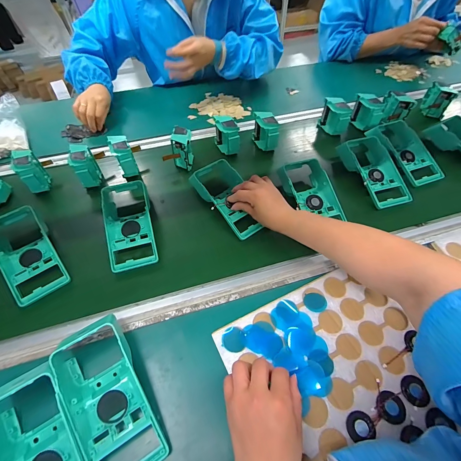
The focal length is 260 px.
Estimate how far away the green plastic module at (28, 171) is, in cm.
55.9
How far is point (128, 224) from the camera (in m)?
0.461
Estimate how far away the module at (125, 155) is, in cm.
59.0
